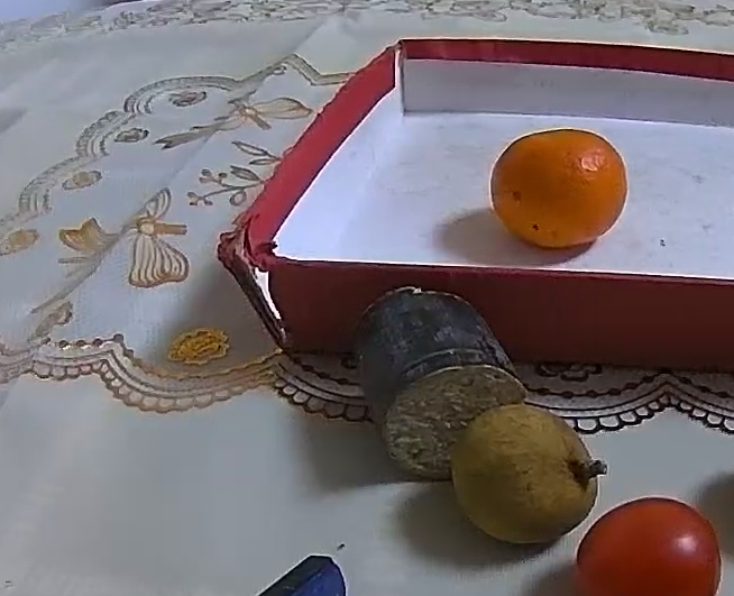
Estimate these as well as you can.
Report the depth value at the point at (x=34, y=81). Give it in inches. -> 20.3 in
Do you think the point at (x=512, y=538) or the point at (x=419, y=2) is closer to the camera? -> the point at (x=512, y=538)
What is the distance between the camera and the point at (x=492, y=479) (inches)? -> 6.5 in
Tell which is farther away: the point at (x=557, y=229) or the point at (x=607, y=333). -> the point at (x=557, y=229)
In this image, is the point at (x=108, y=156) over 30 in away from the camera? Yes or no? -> no
